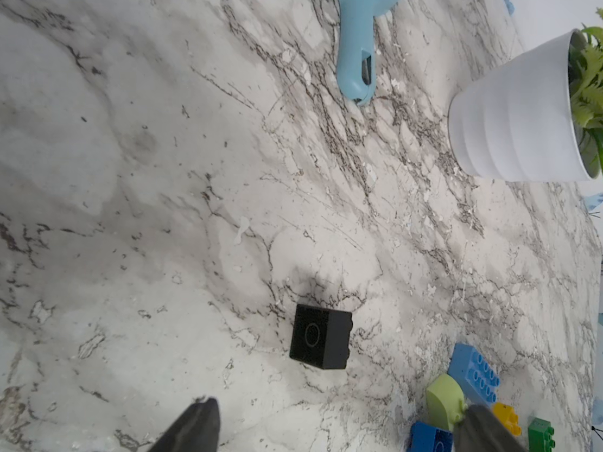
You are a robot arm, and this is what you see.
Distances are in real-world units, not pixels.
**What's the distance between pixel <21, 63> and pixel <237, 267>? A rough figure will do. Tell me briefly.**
About 129 mm, straight-line.

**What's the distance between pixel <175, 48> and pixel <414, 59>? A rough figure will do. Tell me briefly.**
About 232 mm, straight-line.

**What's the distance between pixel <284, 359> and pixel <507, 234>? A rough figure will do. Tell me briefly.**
About 367 mm, straight-line.

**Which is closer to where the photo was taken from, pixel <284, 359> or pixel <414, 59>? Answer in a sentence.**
Pixel <284, 359> is in front.

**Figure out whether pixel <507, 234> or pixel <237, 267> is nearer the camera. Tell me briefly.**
Pixel <237, 267>, it seems.

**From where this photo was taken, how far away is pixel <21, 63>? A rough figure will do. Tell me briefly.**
Close to 158 mm.

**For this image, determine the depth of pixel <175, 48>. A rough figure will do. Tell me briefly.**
Approximately 197 mm.

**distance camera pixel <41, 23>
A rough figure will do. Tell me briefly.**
Somewhere near 162 mm.

